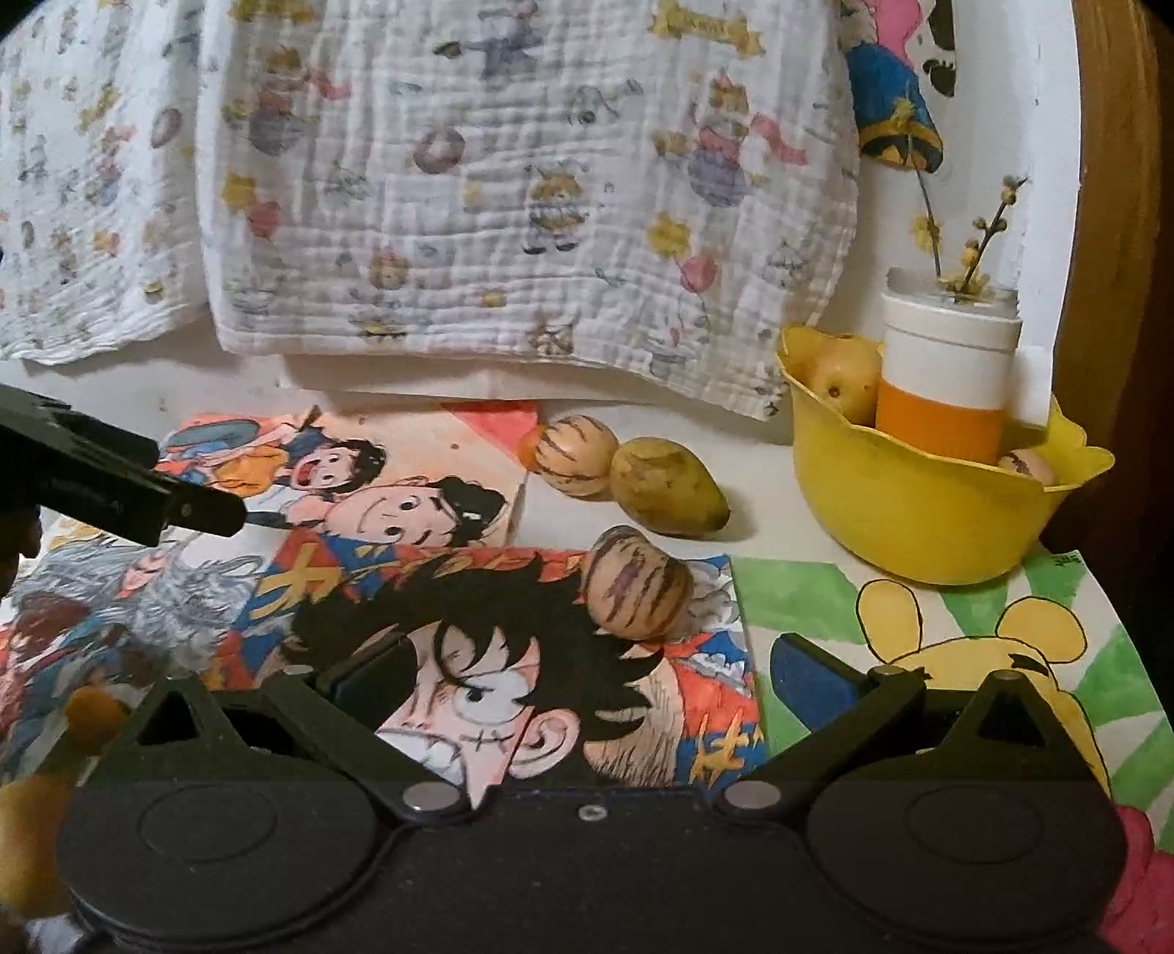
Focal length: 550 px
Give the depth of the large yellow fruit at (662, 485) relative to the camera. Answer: 0.298 m.
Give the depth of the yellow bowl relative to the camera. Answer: 0.235 m.
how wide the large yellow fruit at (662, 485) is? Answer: 0.050 m.
